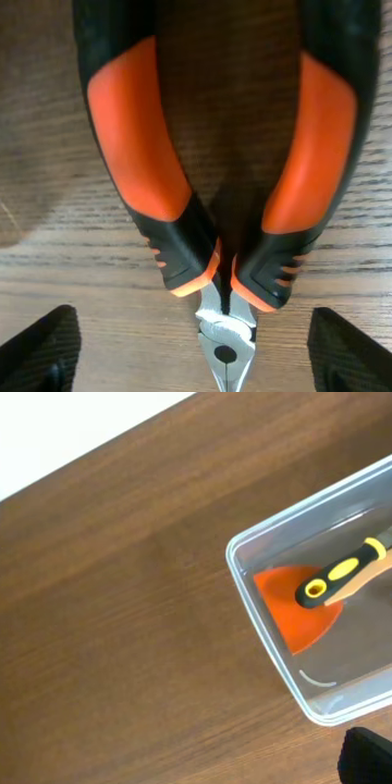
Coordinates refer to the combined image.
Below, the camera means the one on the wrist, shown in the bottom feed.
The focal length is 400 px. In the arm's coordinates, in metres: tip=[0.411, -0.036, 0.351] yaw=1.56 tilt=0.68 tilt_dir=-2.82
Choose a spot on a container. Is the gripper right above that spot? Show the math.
Container: at (363, 647)
Where the gripper would land: (238, 698)
Error right in the picture ~ 0.131 m
Error up in the picture ~ 0.054 m
Picture right, in the arm's axes = (cos(yaw), sin(yaw)) = (cos(1.56), sin(1.56)) = (0.011, 1.000)
Picture up, in the arm's axes = (-sin(yaw), cos(yaw)) = (-1.000, 0.011)
Move = error right * picture right + error up * picture up = 0.131 * (0.011, 1.000) + 0.054 * (-1.000, 0.011) = (-0.053, 0.132) m
New position = tip + move = (0.411, -0.036) + (-0.053, 0.132) = (0.358, 0.096) m
Distance to move = sqrt((-0.053)**2 + 0.132**2) = 0.142 m
Lined up (within 0.02 m)? 0.142 >= 0.02, so no
